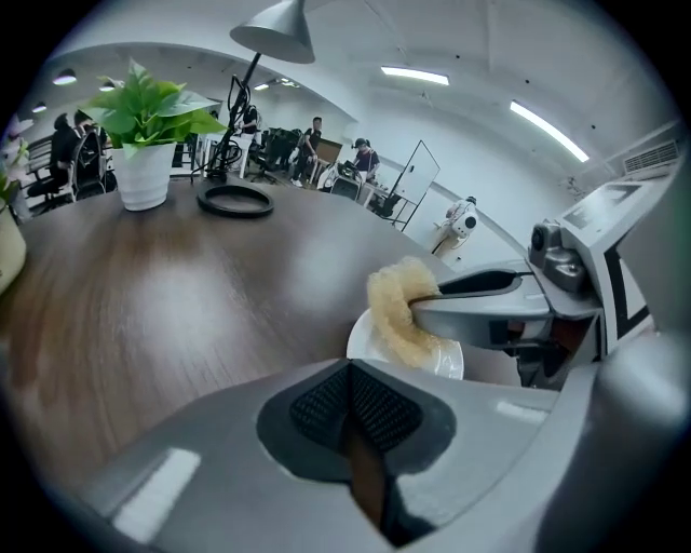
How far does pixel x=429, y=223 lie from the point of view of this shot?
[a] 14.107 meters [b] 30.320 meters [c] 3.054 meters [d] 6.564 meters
c

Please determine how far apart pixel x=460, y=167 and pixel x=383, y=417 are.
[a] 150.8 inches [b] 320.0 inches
a

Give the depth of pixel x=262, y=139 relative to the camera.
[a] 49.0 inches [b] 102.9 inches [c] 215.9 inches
b

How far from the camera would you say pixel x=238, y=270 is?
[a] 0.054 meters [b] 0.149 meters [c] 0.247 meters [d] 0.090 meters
b

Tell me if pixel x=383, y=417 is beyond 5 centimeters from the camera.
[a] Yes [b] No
a

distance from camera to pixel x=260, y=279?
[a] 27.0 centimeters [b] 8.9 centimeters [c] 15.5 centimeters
c

